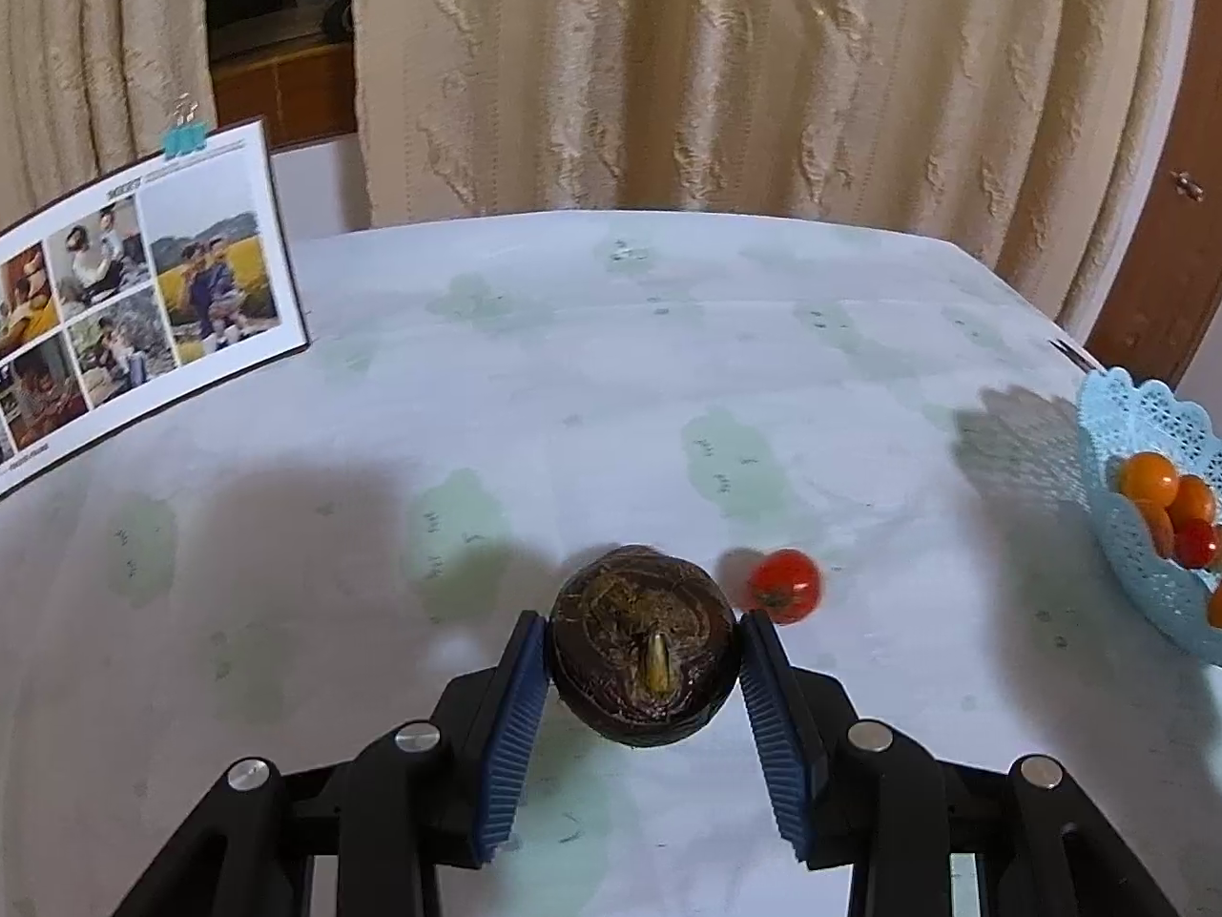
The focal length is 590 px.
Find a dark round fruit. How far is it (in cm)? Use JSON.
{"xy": [641, 627], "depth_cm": 10.4}
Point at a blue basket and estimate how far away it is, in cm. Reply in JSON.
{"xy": [1124, 420], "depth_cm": 26.9}
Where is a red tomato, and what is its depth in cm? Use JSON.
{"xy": [784, 584], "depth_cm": 18.8}
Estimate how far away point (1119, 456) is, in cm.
26.8
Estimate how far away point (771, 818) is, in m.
0.149
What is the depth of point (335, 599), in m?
0.188
